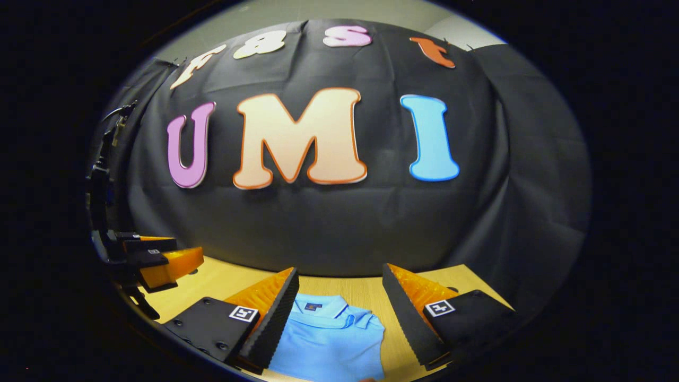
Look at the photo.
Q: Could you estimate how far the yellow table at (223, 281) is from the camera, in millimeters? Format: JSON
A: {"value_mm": 375}
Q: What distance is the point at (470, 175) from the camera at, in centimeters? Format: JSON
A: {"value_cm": 42.9}
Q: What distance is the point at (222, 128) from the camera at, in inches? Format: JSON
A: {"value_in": 14.4}
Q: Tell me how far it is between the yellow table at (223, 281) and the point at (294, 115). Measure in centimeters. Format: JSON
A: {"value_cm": 60.8}
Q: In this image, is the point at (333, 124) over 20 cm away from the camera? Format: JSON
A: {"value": true}
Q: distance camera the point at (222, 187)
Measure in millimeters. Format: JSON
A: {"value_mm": 404}
